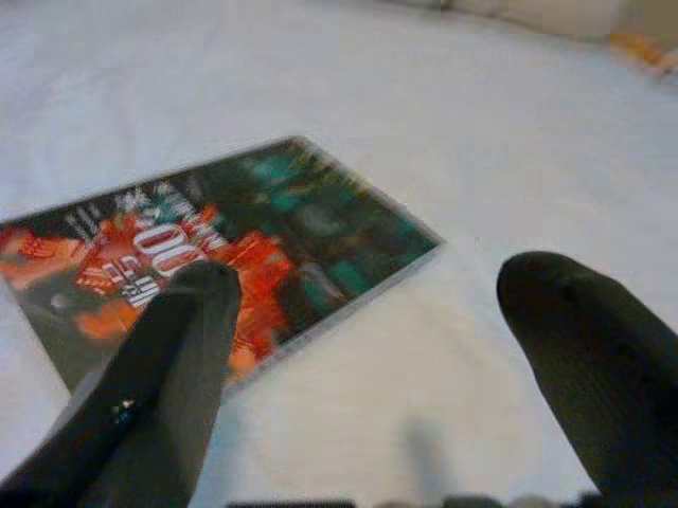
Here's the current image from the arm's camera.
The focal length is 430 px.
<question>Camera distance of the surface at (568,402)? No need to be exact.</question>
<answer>That's 8 cm.</answer>
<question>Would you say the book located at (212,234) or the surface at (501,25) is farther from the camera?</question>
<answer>Farther: the surface at (501,25)</answer>
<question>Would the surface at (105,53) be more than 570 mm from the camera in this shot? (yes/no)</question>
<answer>No.</answer>
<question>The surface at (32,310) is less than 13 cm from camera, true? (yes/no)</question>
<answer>No.</answer>
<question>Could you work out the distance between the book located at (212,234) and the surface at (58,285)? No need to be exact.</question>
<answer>Around 7 cm, point to point.</answer>
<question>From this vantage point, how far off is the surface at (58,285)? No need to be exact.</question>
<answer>I'd estimate 19 cm.</answer>
